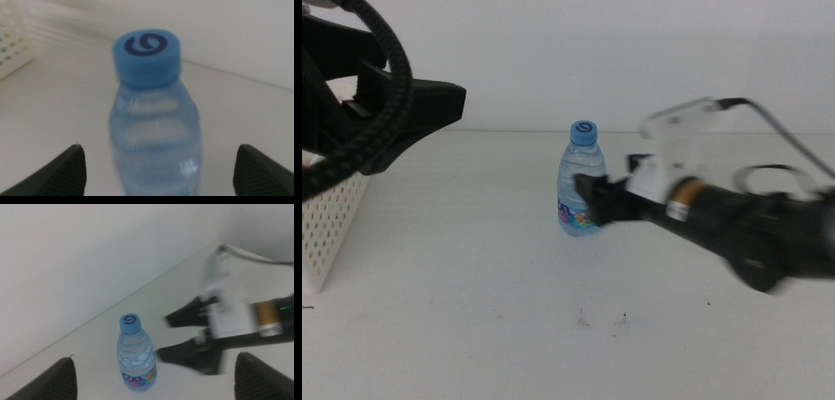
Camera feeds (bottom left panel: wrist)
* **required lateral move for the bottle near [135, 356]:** left
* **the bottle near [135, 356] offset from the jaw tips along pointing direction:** 25.4 centimeters
